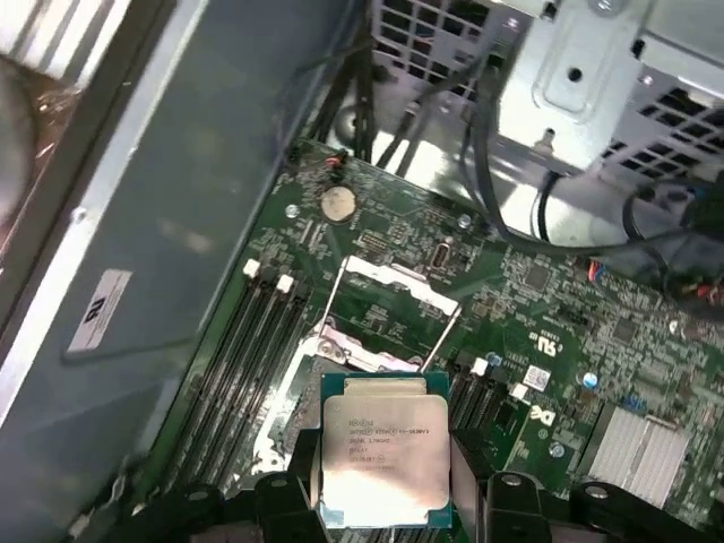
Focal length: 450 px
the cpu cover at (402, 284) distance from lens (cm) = 26.0
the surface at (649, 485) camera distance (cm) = 24.3
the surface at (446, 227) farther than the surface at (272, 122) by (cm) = 3.6
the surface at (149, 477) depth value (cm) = 25.5
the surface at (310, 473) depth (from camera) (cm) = 12.4
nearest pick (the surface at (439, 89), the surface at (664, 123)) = surface at (664, 123)
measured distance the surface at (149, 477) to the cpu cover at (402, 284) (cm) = 18.3
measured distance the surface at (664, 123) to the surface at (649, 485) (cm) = 19.1
